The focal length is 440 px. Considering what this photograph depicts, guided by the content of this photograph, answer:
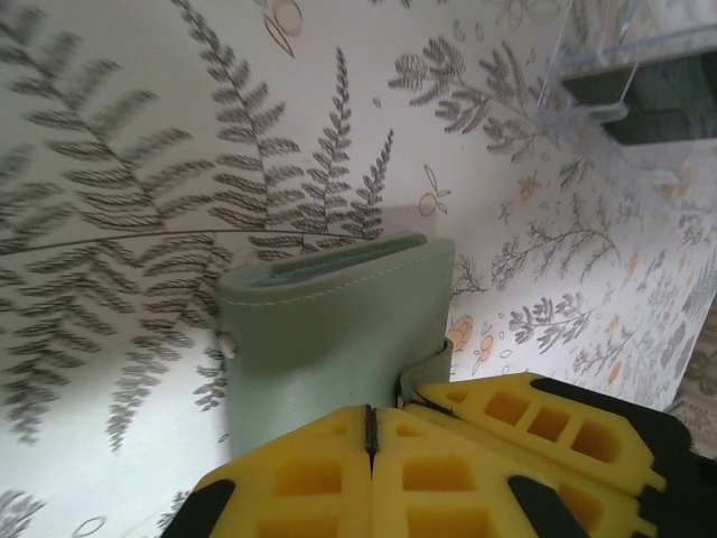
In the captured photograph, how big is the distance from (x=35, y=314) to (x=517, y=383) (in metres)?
0.121

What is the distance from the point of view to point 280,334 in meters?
0.107

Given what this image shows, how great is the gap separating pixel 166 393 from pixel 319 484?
0.180ft

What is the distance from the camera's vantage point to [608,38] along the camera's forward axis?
0.197 m

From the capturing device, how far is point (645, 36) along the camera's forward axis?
21.9 cm

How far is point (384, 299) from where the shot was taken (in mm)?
129

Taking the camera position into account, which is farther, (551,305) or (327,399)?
(551,305)

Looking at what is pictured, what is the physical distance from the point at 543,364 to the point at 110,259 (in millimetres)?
240

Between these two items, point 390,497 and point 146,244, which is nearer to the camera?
point 390,497

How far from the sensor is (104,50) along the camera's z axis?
80 mm

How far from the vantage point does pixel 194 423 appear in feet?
0.380

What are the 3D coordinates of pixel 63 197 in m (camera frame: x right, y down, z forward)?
(-0.057, -0.014, 0.083)

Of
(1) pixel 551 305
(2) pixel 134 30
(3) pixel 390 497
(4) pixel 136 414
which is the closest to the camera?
(3) pixel 390 497

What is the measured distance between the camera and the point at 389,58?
0.122 meters

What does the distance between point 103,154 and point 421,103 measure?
90 mm

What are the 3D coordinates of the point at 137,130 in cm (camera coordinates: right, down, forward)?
(-4.5, -2.8, 8.7)

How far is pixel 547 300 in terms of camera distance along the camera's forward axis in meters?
0.236

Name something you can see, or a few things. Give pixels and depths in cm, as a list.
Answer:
- holder (326, 326): 11.5 cm
